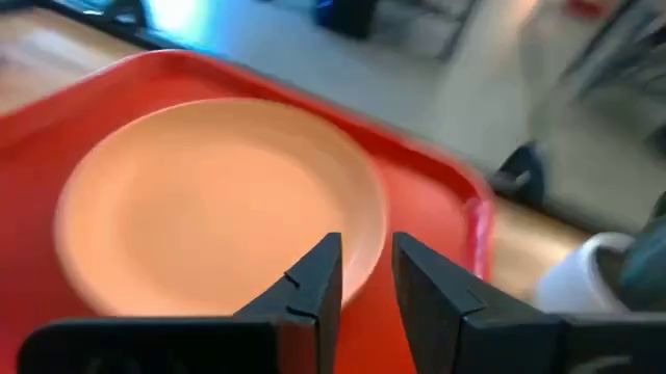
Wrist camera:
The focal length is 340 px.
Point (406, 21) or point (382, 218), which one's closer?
Point (382, 218)
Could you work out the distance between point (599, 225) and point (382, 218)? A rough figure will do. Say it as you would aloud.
Twenty-eight centimetres
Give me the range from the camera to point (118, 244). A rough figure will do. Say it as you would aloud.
Twenty-six centimetres
